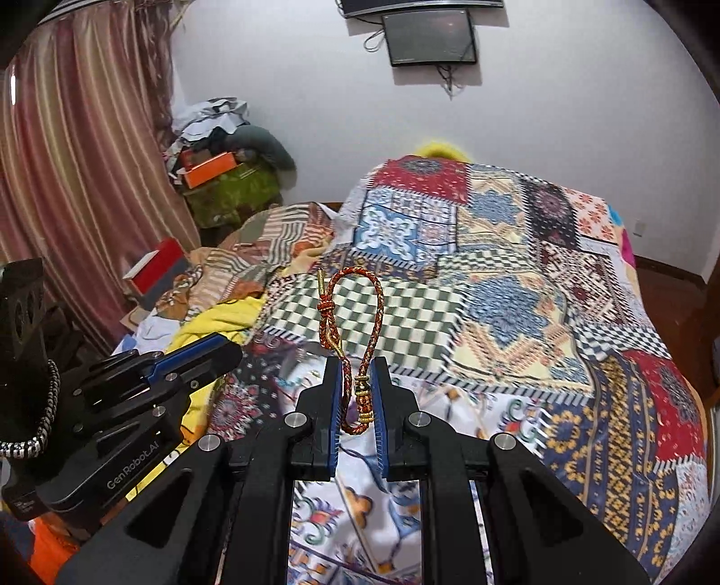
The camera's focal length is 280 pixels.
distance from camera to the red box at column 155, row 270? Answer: 93.0 cm
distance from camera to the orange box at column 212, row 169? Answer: 120.5 cm
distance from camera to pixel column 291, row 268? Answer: 60.7 cm
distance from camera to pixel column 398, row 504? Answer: 18.8 cm
